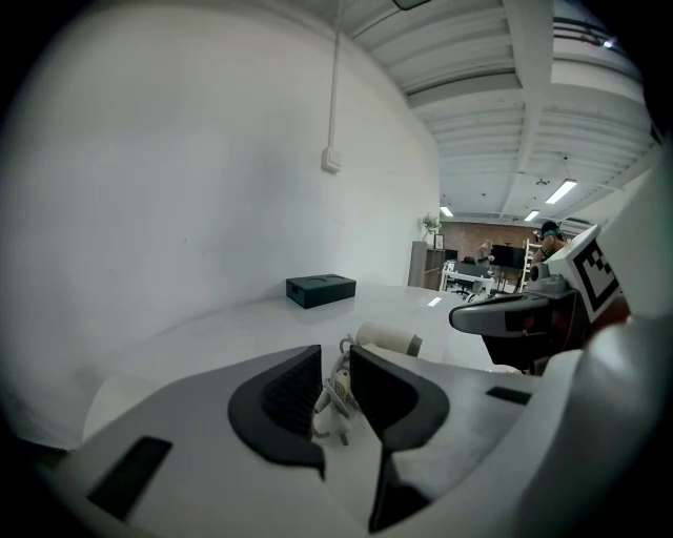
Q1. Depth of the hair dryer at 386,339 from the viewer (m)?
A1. 0.258

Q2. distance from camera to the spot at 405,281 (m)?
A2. 1.369

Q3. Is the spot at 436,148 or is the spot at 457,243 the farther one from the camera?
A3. spot at 457,243

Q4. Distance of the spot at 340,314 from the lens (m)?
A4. 0.490

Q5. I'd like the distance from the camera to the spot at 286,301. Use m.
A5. 0.558

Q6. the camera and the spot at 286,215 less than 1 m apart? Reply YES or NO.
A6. YES

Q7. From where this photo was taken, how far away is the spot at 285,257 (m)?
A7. 0.581

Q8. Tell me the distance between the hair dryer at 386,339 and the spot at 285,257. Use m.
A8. 0.457

